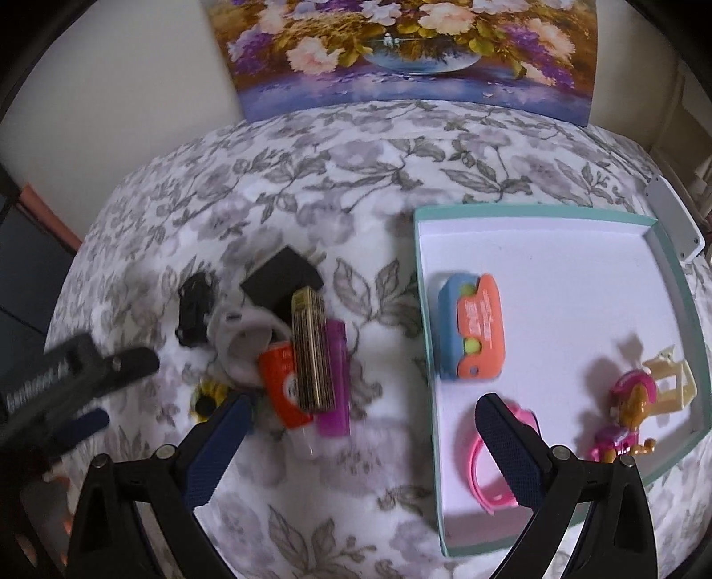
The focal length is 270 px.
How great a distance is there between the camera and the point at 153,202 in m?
0.339

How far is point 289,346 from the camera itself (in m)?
0.164

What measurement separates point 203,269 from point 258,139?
0.773 feet

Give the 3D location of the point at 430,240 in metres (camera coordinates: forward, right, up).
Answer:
(0.206, 0.055, 0.058)

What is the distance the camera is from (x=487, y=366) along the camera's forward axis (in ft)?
0.470

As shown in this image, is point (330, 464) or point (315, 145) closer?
point (330, 464)

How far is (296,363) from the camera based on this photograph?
16.1 centimetres

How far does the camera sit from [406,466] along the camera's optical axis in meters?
0.151

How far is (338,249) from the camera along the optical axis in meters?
0.221

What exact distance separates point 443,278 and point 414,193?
3.45 inches

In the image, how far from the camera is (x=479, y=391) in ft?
0.519

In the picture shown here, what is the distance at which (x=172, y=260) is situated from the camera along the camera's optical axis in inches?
10.31

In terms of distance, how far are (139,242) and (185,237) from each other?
0.134 meters

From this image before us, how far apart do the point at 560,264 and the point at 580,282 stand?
0.022 metres

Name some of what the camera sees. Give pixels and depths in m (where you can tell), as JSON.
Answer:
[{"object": "teal-rimmed white tray", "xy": [432, 356]}, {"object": "orange-blue toy", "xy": [474, 328], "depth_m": 0.153}, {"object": "orange tube", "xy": [285, 385], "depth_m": 0.154}, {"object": "pink band", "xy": [490, 463]}, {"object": "flower painting", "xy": [410, 49]}, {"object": "gold comb", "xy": [314, 350], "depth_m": 0.161}]

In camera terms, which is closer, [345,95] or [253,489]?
[253,489]

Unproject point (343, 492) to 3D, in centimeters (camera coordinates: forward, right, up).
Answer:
(15.0, -1.1, -11.5)

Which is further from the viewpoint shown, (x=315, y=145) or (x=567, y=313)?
(x=315, y=145)
